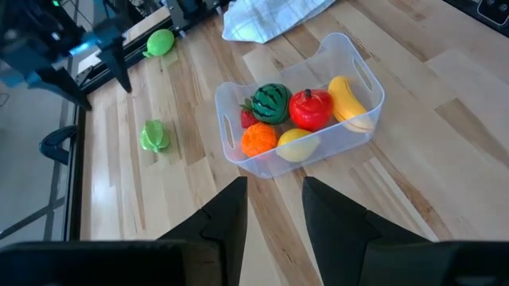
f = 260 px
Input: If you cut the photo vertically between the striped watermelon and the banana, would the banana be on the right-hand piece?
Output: Yes.
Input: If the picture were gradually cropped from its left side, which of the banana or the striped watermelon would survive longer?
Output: The banana.
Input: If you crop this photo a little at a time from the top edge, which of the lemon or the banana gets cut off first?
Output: The banana.
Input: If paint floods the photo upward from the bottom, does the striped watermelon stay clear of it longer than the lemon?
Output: Yes.
